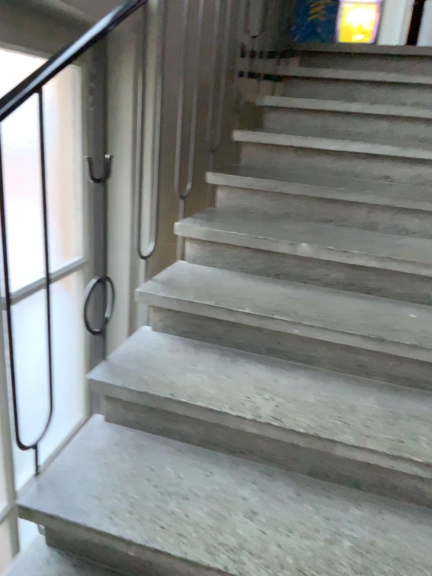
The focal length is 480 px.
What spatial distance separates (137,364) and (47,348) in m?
0.65

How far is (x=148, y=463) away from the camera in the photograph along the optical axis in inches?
50.9

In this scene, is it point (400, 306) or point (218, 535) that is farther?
point (400, 306)

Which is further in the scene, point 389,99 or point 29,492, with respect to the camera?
point 389,99

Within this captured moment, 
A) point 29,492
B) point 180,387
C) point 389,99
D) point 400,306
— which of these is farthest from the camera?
point 389,99

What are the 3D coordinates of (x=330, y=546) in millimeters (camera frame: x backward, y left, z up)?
(-1082, -262, -600)

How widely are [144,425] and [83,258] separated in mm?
553

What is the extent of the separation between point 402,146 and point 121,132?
1.29 metres

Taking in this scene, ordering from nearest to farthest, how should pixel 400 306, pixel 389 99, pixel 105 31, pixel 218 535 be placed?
pixel 218 535, pixel 400 306, pixel 105 31, pixel 389 99

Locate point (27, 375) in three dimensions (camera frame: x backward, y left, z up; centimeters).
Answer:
(-174, 68, -34)

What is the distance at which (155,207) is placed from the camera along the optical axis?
2.44 meters

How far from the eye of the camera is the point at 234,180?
6.76 ft

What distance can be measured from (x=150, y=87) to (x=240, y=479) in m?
1.73

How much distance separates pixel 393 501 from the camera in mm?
1213

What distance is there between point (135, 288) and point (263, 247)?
0.83 metres

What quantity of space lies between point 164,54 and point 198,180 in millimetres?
930

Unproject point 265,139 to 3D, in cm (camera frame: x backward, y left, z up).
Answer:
(-229, -24, 68)

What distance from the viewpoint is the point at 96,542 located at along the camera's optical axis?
1.12 m

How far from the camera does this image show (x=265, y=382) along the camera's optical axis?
55.6 inches

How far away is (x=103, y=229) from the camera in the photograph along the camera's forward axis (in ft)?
7.27

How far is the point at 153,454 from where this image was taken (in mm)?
1326

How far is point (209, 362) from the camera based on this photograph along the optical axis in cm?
150
